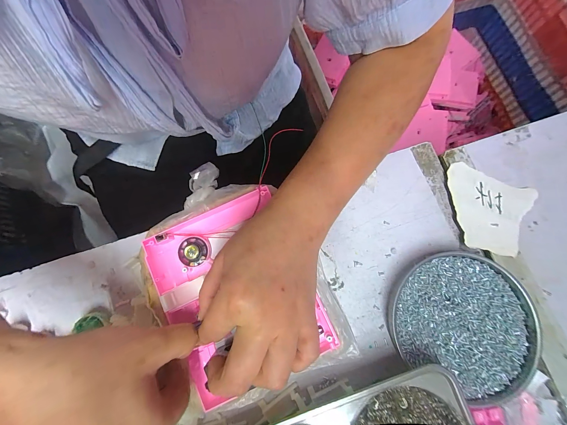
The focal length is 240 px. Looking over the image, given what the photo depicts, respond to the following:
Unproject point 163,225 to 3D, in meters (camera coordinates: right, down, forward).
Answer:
(-0.121, 0.013, 0.247)

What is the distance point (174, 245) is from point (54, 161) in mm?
578

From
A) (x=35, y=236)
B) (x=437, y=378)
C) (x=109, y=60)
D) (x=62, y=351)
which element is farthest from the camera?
(x=35, y=236)

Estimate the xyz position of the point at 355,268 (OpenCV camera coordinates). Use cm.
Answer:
(8.0, 6.3, 27.2)

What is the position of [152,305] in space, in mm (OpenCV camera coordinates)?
(-120, 86, 226)

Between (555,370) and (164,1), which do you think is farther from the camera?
(555,370)

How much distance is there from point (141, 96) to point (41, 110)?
0.072 m

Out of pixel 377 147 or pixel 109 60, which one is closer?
pixel 109 60

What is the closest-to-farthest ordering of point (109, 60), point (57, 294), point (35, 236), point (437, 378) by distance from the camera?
point (109, 60), point (437, 378), point (57, 294), point (35, 236)

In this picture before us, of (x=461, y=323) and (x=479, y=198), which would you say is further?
(x=479, y=198)

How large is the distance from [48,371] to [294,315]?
0.138 metres

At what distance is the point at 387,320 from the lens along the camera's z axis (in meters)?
0.260

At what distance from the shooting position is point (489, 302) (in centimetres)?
25.2

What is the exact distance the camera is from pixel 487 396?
22.8 centimetres

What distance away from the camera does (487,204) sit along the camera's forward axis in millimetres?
275

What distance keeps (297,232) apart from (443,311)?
0.619 ft

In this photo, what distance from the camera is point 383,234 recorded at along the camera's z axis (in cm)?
27.8

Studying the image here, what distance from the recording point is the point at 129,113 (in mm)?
207

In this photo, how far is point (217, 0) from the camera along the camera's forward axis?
6.55 inches

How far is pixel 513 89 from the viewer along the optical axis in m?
0.910

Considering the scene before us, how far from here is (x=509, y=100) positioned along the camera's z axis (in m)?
0.928

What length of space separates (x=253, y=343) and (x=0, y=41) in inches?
9.25

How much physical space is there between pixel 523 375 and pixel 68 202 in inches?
34.06
